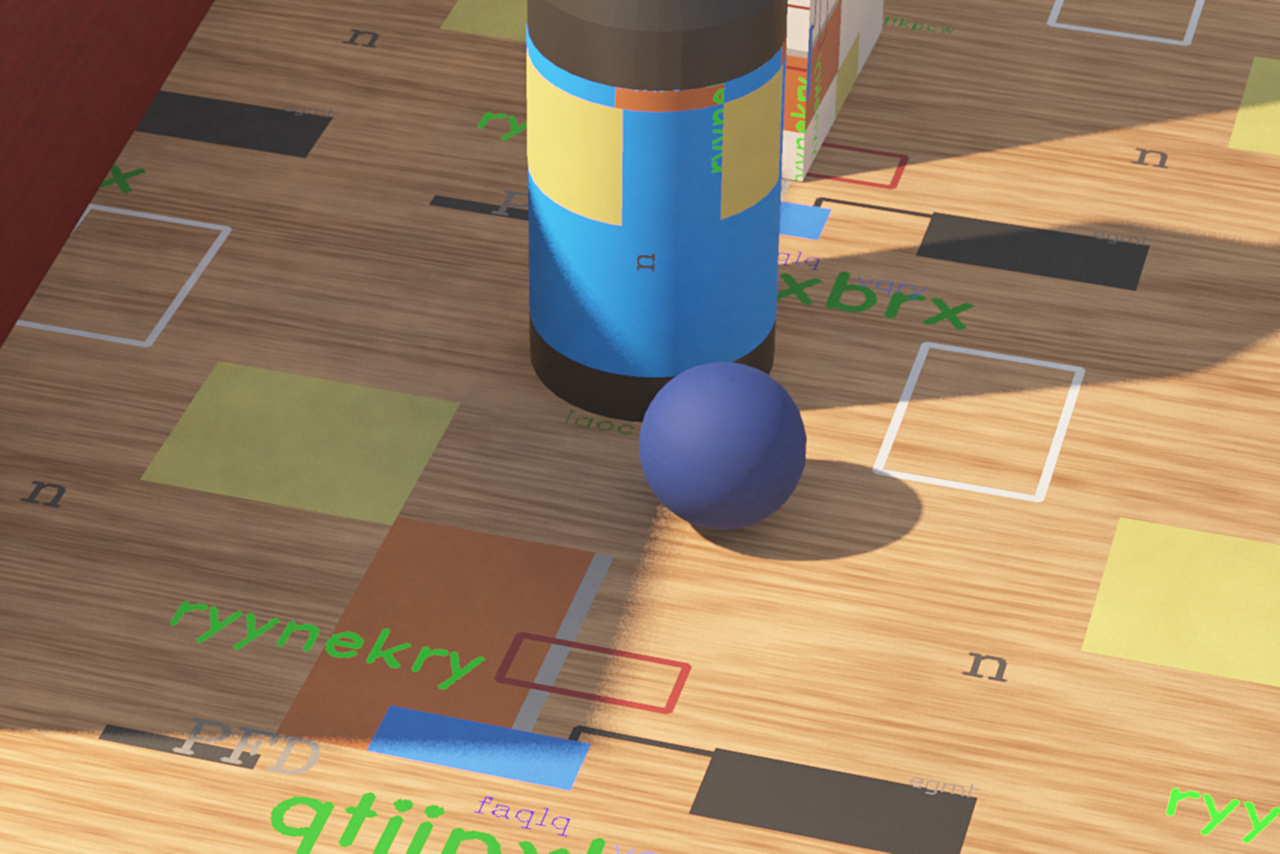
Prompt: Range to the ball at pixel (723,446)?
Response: ~35.9 in

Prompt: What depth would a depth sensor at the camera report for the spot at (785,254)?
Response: ~41.1 in

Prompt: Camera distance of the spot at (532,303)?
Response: ~38.8 in

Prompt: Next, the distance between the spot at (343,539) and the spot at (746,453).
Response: ~4.2 in

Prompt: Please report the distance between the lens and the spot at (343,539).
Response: ~36.8 in

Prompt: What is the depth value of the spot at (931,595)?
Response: ~36.1 in

